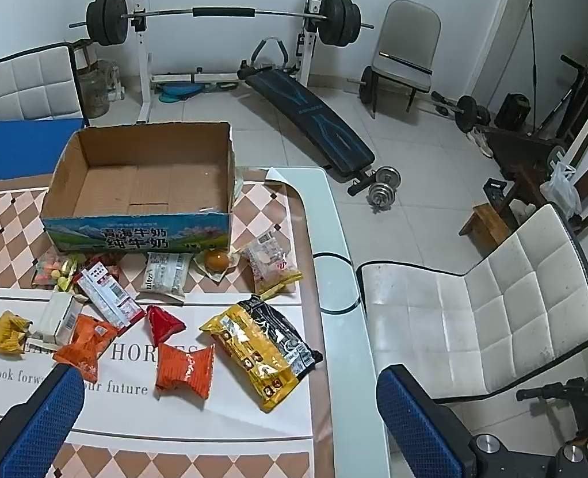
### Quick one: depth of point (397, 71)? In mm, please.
That's 2108 millimetres.

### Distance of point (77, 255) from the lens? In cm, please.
About 65.1 centimetres from the camera.

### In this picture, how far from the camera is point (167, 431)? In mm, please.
521 millimetres from the camera.

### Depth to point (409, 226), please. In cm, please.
The depth is 190.2 centimetres.

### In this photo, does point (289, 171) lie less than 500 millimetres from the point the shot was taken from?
No

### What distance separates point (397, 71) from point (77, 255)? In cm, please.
Straight line: 218.7 centimetres.

